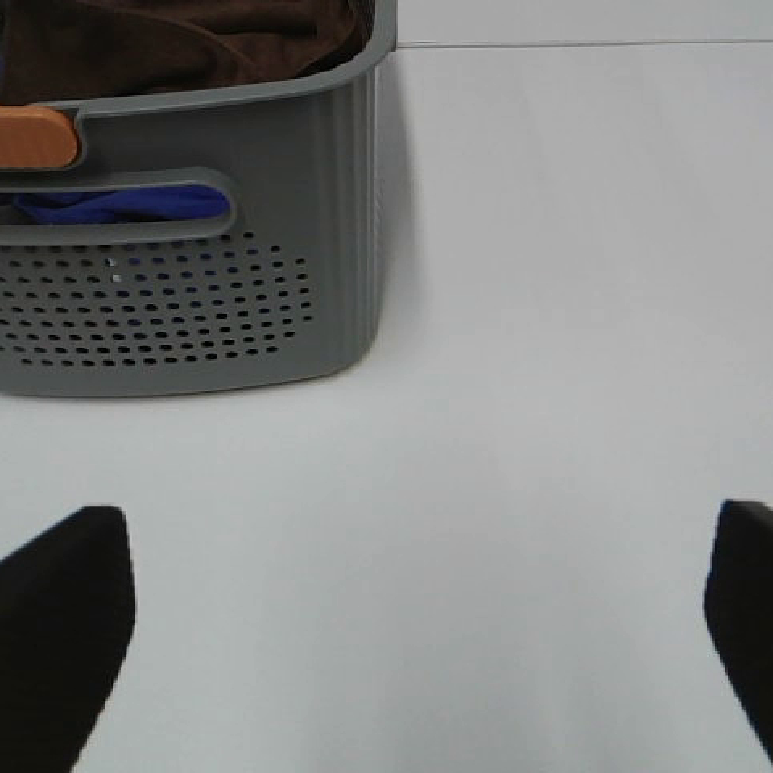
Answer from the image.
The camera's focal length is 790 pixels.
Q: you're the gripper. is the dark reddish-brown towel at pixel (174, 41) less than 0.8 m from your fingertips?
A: yes
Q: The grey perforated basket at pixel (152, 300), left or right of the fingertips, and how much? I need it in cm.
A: About 12.3 cm left, I think.
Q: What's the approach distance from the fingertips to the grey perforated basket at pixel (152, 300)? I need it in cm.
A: 26.2 cm or so.
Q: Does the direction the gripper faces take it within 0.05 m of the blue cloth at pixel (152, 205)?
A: no
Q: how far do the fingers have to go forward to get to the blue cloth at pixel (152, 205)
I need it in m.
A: Something like 0.245 m.
